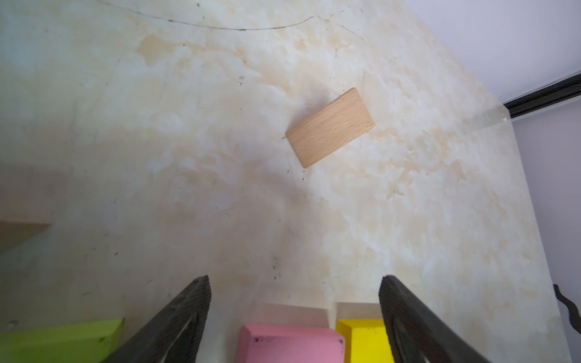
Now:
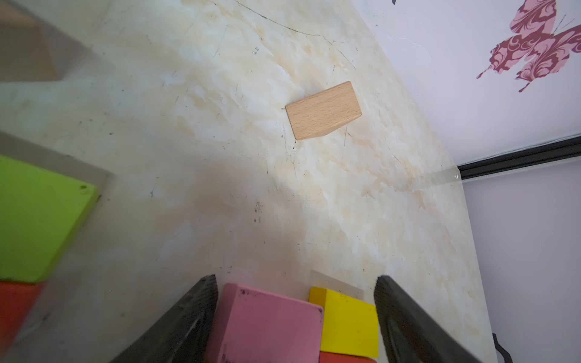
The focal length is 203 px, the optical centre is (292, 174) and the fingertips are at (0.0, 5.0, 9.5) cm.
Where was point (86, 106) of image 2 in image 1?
[86, 237]
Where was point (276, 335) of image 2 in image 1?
out of view
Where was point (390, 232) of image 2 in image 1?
[425, 225]
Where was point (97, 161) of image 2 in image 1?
[111, 287]
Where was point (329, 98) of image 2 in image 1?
[334, 114]
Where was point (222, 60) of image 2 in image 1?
[206, 113]
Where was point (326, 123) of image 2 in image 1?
[334, 144]
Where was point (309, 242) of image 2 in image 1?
[335, 276]
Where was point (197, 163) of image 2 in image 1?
[205, 244]
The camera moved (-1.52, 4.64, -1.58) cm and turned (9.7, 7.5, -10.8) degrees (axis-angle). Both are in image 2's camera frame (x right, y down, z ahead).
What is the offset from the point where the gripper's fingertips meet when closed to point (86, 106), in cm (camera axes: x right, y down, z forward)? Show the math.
In image 1: (86, 237)
Lens distortion: small
Corrected for the turn = (86, 237) rotated by (-9.7, -7.5, 10.8) degrees = (-7, 238)
Shift in y = 238 - 106 = 132 px
Pixels from centre = 238 - 174 = 64 px
Depth = (focal length * move down - pixels from centre * move ahead) / shift = (203 * 4.64 - 64 * (-1.58)) / 132 = (941.92 - (-101.12)) / 132 = 1043.04 / 132 = 7.9 cm
Right of the camera = (x - centre x) * depth / focal length = (86 - 292) * 7.9 / 203 = -8.0 cm
Down from the camera = (y - centre y) * depth / focal length = (106 - 174) * 7.9 / 203 = -2.6 cm
Offset = (right, down, depth) - fingertips = (-8.0, -2.6, 7.9) - (0.0, 5.0, 9.5) = (-8.0, -7.6, -1.6) cm
Would the fingertips close on that exact spot? no
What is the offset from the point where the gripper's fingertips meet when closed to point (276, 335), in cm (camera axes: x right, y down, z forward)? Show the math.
In image 1: out of view, so can't triangulate
Estimated depth ≈ 9.5 cm
Right of the camera ≈ -0.8 cm
Down from the camera ≈ 7.1 cm
Offset = (right, down, depth) - fingertips = (-0.8, 7.1, 9.5) - (0.0, 5.0, 9.5) = (-0.8, 2.1, 0.0) cm
Would the fingertips close on that exact spot? maybe
